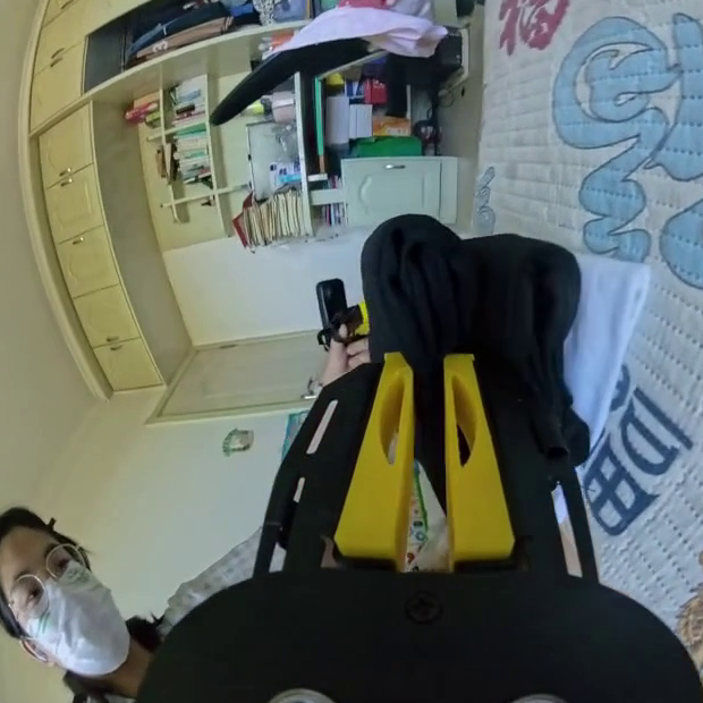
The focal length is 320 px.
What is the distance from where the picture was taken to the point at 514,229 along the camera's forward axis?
8.10 inches

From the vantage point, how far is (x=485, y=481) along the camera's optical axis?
0.07 meters

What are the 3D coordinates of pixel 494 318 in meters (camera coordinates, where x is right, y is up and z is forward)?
(0.057, 0.014, 0.119)

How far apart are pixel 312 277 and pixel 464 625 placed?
247.9 centimetres

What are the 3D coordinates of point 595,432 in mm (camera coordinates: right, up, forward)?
(123, -42, 127)

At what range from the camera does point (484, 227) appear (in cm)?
25.9

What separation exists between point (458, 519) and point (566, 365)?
0.12 metres

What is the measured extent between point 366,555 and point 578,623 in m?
0.04

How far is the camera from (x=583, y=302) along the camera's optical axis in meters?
0.12

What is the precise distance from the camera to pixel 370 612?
4.3cm

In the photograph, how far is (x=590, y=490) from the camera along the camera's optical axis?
0.435 feet

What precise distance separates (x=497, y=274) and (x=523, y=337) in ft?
0.09

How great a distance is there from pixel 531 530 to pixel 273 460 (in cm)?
181.5

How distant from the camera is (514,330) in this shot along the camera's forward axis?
4.49 inches

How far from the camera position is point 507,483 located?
64 millimetres

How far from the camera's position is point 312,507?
0.226 ft

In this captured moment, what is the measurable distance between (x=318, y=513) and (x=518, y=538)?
0.04m

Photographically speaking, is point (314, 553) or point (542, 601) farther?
point (314, 553)

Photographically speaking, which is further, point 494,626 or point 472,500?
point 472,500

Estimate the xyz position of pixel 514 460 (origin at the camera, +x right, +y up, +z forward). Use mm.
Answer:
(39, -27, 69)
